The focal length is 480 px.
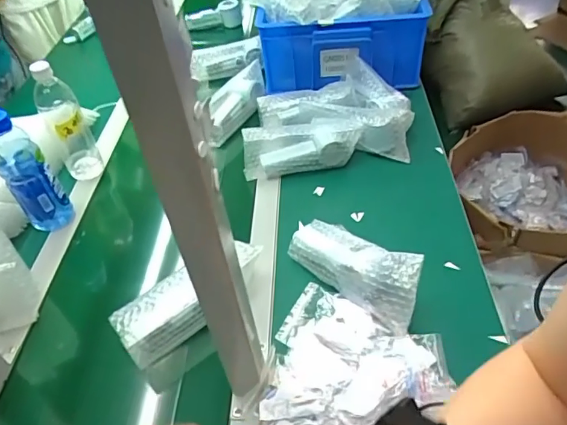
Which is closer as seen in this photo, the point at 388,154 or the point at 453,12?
the point at 388,154

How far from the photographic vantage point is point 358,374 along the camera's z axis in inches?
21.49

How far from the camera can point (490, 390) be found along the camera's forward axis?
337mm

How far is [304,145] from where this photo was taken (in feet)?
2.764

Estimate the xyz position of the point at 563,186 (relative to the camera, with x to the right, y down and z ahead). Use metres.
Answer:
(0.905, -0.085, 1.550)

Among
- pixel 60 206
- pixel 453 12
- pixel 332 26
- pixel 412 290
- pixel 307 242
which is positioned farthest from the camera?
pixel 453 12

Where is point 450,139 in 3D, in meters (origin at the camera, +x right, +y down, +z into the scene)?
(0.726, -0.318, 2.080)

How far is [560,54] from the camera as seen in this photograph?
7.405 feet

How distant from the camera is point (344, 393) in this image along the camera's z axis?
0.529 meters

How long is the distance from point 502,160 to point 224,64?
0.938m

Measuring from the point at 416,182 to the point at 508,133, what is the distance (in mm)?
771

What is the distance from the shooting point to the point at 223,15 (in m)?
1.280

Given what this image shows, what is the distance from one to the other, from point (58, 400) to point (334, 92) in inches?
27.69

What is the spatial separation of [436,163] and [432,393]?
0.457 metres

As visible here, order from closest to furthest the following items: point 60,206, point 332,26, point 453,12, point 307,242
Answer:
point 307,242, point 60,206, point 332,26, point 453,12

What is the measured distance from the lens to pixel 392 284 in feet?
1.913

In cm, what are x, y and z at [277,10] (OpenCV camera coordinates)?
(-1.1, -39.3, 93.5)

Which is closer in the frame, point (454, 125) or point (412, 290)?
point (412, 290)

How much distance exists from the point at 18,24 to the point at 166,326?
1.129 m

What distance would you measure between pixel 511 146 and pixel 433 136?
74.0cm

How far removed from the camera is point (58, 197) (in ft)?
2.588

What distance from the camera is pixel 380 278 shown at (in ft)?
1.939

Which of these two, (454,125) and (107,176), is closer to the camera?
(107,176)
